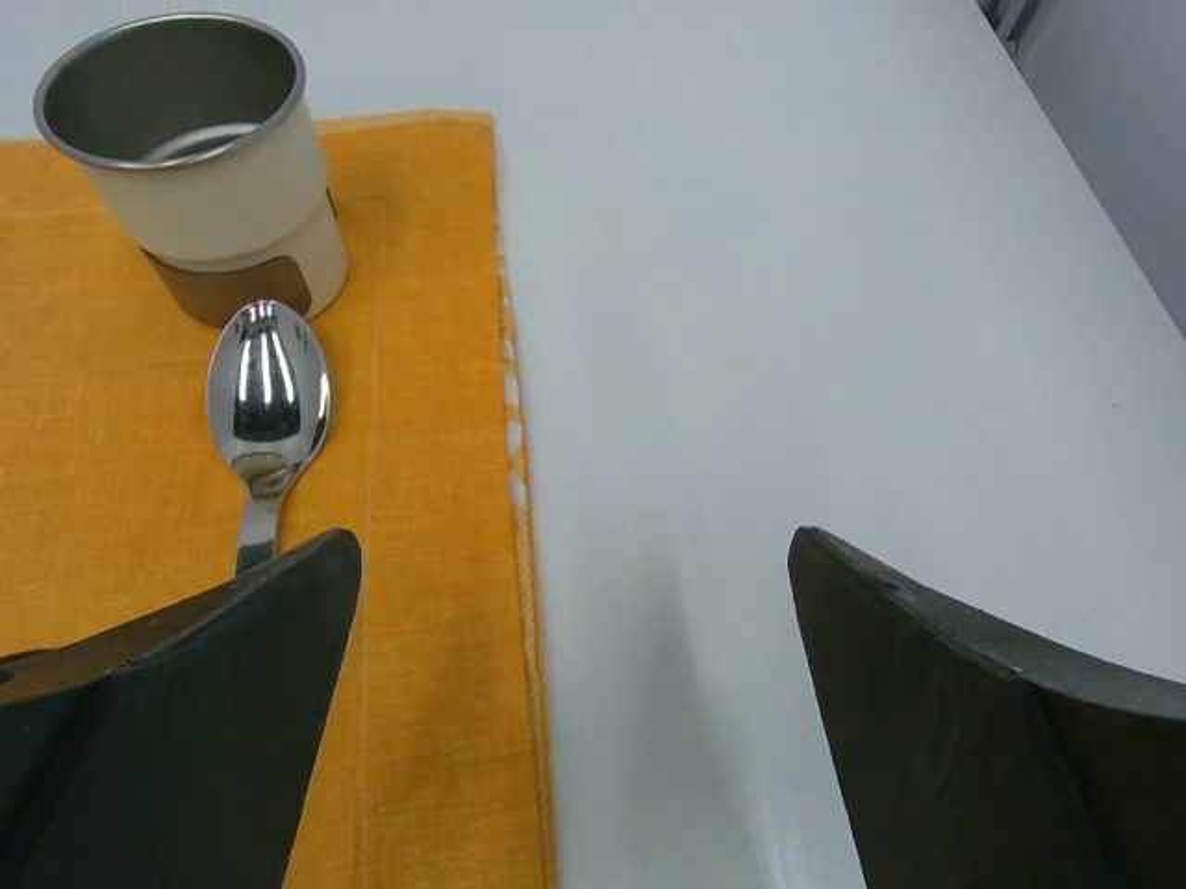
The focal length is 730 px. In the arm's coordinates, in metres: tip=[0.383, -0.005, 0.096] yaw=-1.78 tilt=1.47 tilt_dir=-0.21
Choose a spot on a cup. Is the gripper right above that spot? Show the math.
Cup: pixel (182, 119)
Spot straight below the gripper: (572, 669)
Error right in the image ≈ -0.140 m
Error up in the image ≈ 0.173 m
Image right, in the arm's axes = (cos(yaw), sin(yaw)) = (cos(-1.78), sin(-1.78)) = (-0.208, -0.978)
Image up, in the arm's axes = (-sin(yaw), cos(yaw)) = (0.978, -0.208)
Move = error right × image right + error up × image up = -0.140 × (-0.208, -0.978) + 0.173 × (0.978, -0.208) = (0.198, 0.101) m
Target = tip + move = (0.383, -0.005) + (0.198, 0.101) = (0.581, 0.096) m
Distance to move = √(0.198² + 0.101²) = 0.222 m
Lined up (within 0.02 m)? 0.222 ≥ 0.02, so no
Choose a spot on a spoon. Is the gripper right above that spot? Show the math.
Spoon: pixel (269, 378)
Spot straight below the gripper: (572, 669)
Error right in the image ≈ -0.101 m
Error up in the image ≈ 0.087 m
Image right, in the arm's axes = (cos(yaw), sin(yaw)) = (cos(-1.78), sin(-1.78)) = (-0.208, -0.978)
Image up, in the arm's axes = (-sin(yaw), cos(yaw)) = (0.978, -0.208)
Move = error right × image right + error up × image up = -0.101 × (-0.208, -0.978) + 0.087 × (0.978, -0.208) = (0.106, 0.081) m
Target = tip + move = (0.383, -0.005) + (0.106, 0.081) = (0.489, 0.076) m
Distance to move = √(0.106² + 0.081²) = 0.133 m
Lined up (within 0.02 m)? 0.133 ≥ 0.02, so no
